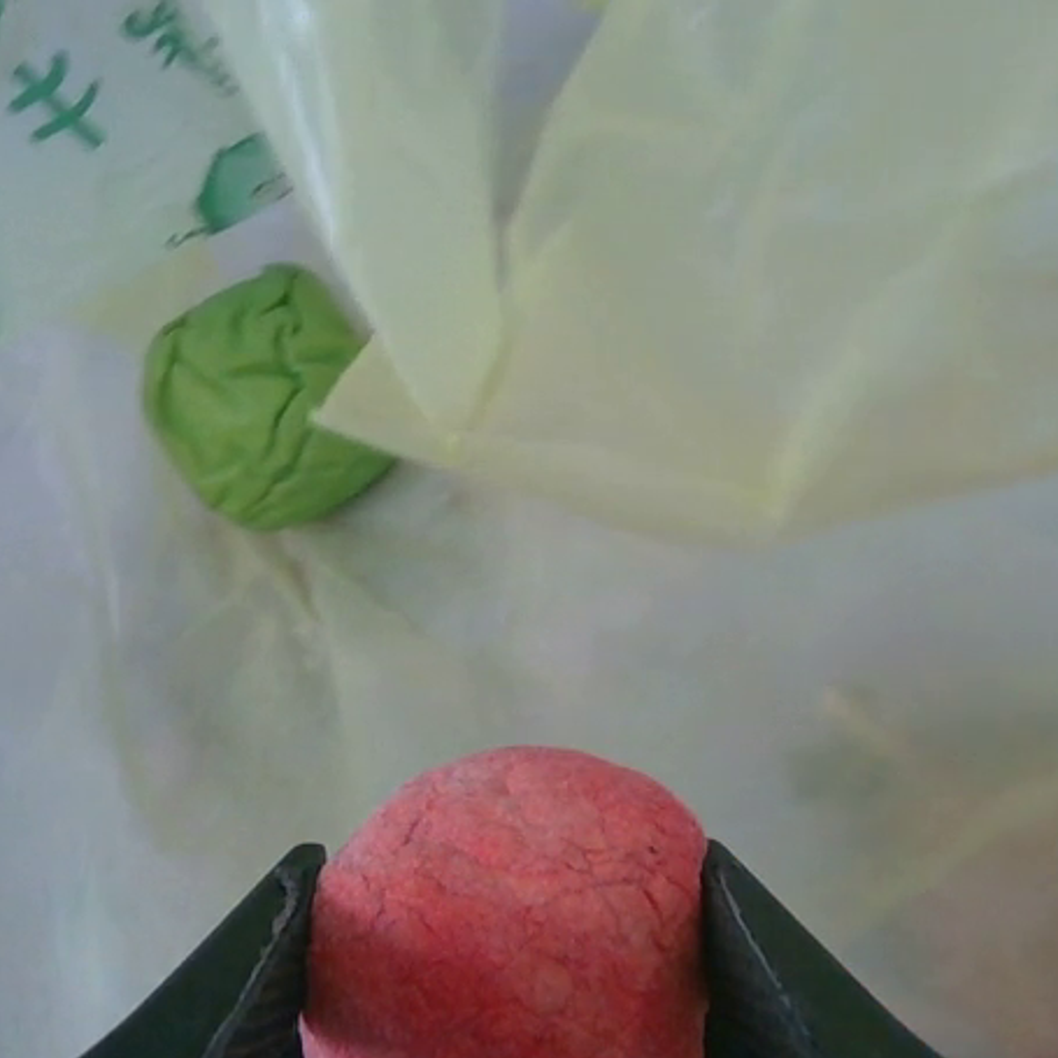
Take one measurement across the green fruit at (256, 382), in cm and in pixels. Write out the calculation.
Actual size ≈ 6.8 cm
Edges: (208, 301), (333, 510)
Size in pixels = √((333 − 208)² + (510 − 301)²) = 244 px
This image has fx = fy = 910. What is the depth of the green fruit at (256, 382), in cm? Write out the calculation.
Depth = focal length × actual size / size in pixels = 910 × 6.8 / 244 = 25.4 cm
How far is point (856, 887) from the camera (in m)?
0.177
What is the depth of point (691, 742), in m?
0.205
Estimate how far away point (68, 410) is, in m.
0.405
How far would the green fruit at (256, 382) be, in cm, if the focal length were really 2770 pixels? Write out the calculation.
Depth = focal length × actual size / size in pixels = 2770 × 6.8 / 244 = 77.2 cm
